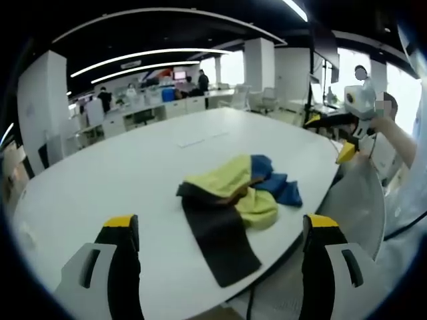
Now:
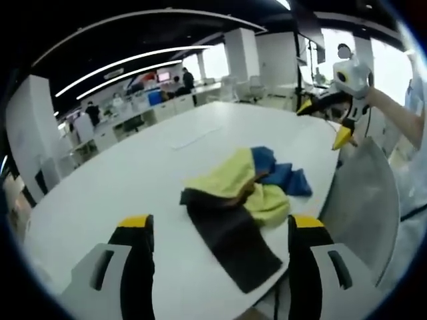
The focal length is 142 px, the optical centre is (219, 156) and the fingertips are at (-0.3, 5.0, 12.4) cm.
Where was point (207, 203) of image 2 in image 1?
[201, 198]
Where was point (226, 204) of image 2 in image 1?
[219, 202]
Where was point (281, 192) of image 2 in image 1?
[272, 199]
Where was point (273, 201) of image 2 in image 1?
[263, 205]
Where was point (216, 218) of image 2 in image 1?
[207, 213]
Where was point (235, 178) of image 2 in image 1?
[231, 180]
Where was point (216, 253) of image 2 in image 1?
[201, 246]
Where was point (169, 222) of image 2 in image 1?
[163, 210]
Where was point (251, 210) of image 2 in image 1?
[241, 211]
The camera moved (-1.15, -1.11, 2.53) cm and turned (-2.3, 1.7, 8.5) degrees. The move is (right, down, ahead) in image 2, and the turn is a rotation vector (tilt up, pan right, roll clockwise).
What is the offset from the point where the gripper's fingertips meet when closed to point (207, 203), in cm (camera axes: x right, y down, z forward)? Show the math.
Match in image 1: (201, 198)
Lens distortion: small
Without the rotation = (201, 198) rotated by (2.3, -1.7, -8.5) degrees = (203, 195)
Parallax in y = 195 − 203 = -8 px, too small to triangulate
Depth by eye ≈ 30.8 cm
Right of the camera ≈ -2.8 cm
Down from the camera ≈ 10.6 cm
Offset = (right, down, depth) − fingertips = (-2.8, 10.6, 30.8) − (-0.3, 5.0, 12.4) = (-2.5, 5.6, 18.4) cm
Between the fingers? no
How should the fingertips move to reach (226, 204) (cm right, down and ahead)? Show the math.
Match in image 1: (219, 202)
Lens distortion: small
Without the rotation = (219, 202) rotated by (2.3, -1.7, -8.5) degrees = (221, 196)
Parallax in y = 196 − 204 = -8 px, too small to triangulate
Depth by eye ≈ 30.1 cm
Right of the camera ≈ 1.6 cm
Down from the camera ≈ 10.7 cm
Offset = (right, down, depth) − fingertips = (1.6, 10.7, 30.1) − (-0.3, 5.0, 12.4) = (1.9, 5.7, 17.7) cm
Between the fingers? no
